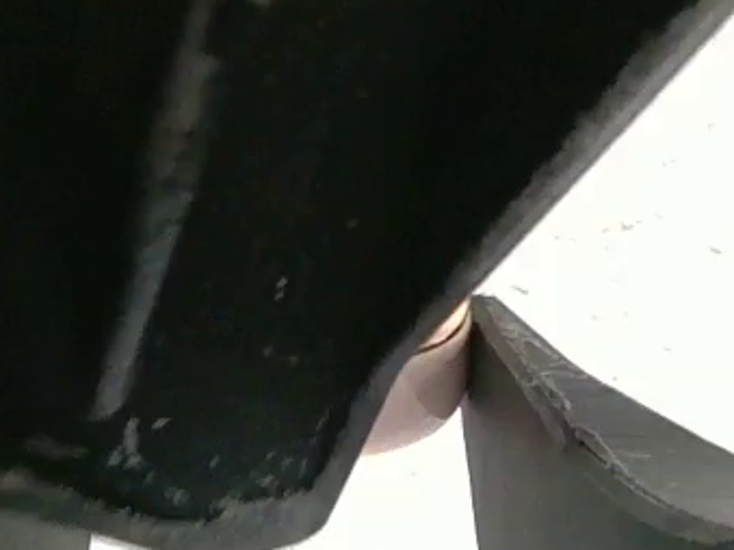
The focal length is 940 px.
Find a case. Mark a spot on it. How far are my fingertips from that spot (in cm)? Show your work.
Where the fingertips would meet: pixel (295, 322), depth ≈ 14.9 cm
Case: pixel (429, 386), depth ≈ 13.3 cm
Forward = object depth - fingertip depth = 13.3 - 14.9 = -1.6 cm
Right of the fingertips ≈ 1.9 cm
Down from the fingertips ≈ 0.7 cm
Distance = √(forward² + right² + down²) = √((-1.6)² + 1.9² + 0.7²) = 2.6 cm
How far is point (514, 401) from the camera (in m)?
0.10
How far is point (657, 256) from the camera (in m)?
0.30
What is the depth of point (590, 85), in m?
0.05
